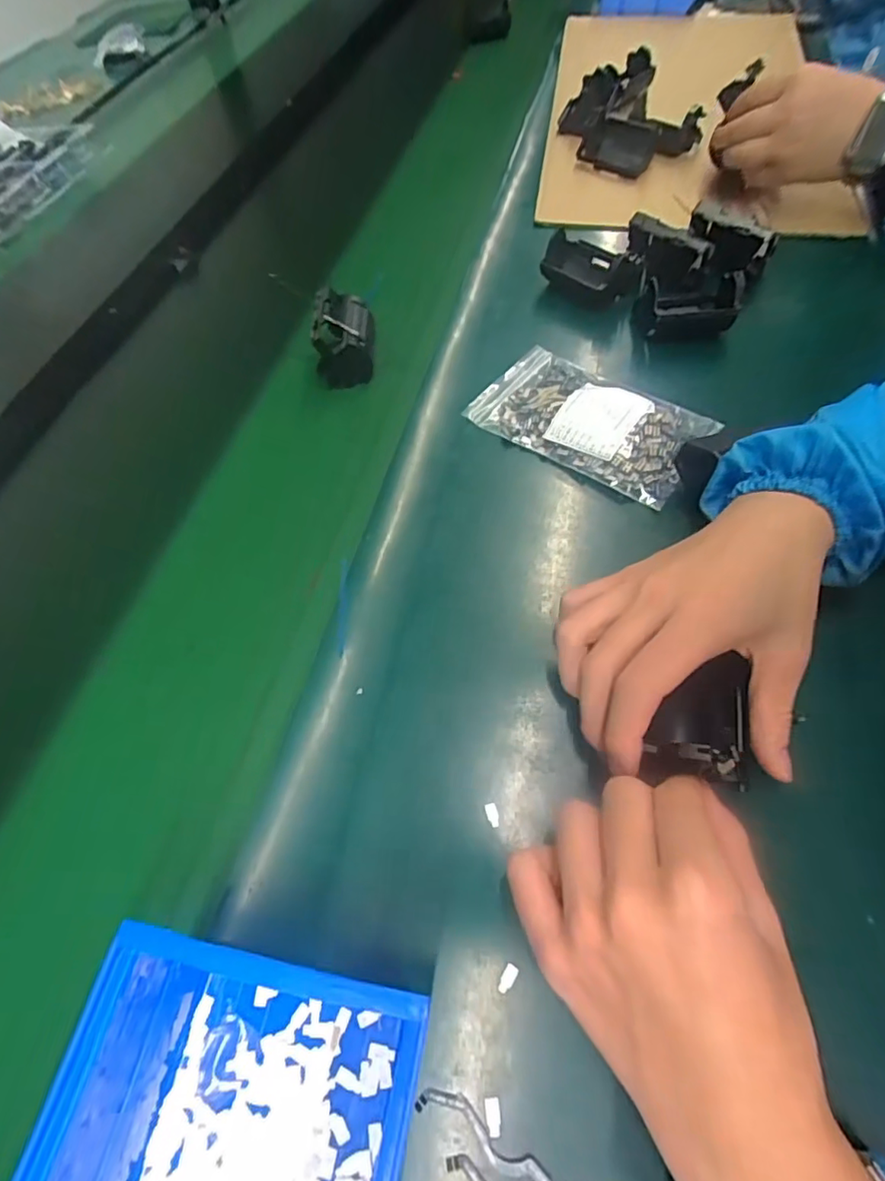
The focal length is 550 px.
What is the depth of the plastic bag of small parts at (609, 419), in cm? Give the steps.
Edge pixels: (475, 397), (679, 484)
Real size ≈ 15.8 cm
Apparent size = √((679 - 475)² + (484 - 397)²) = 222 px
Distance = focal length · real size / apparent size = 550 · 15.8 / 222 = 39.1 cm
